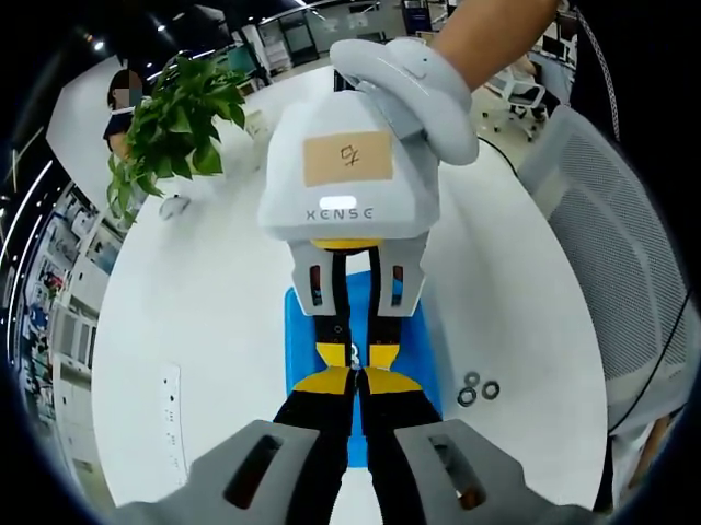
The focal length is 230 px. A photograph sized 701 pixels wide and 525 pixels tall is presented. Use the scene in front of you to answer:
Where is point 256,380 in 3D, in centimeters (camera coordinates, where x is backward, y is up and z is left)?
(-22.7, -13.6, 11.5)

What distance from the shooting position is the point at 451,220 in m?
0.280

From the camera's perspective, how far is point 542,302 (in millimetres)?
198

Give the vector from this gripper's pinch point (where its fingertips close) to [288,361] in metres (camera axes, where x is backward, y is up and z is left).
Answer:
(-0.065, -0.026, 0.061)

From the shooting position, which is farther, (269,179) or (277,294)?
(277,294)

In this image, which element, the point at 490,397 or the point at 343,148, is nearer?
the point at 343,148

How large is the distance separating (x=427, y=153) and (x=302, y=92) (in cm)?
99.2

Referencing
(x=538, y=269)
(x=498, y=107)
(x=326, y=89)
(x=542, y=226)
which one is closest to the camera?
(x=538, y=269)

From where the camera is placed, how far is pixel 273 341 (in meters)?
0.249

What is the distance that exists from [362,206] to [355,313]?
19.3cm

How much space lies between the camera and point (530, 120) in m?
1.468

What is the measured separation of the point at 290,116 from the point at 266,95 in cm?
128.7

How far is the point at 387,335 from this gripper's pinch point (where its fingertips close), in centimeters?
3.9

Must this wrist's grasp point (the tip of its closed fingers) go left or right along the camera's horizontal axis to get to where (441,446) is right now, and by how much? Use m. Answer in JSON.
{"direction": "right", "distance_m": 0.021}

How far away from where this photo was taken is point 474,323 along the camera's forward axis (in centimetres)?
21.1

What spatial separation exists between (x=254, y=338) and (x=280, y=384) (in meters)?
0.068

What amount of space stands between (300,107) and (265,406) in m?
0.271

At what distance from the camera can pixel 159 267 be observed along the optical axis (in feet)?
1.266

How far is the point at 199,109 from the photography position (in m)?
0.287

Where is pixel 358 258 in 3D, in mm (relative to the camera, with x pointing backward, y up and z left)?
(-282, 6, -4)

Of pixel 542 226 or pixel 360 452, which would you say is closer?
pixel 360 452

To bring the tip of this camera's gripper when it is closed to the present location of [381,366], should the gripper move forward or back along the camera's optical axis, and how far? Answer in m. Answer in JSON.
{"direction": "forward", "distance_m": 0.037}

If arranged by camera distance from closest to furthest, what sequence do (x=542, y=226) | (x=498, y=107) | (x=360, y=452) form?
1. (x=360, y=452)
2. (x=542, y=226)
3. (x=498, y=107)

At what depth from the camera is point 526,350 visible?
180 millimetres

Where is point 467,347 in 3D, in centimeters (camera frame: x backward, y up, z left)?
(-20.1, -8.4, -11.1)

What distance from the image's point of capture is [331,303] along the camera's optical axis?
14.7 cm

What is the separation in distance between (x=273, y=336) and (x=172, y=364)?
207mm
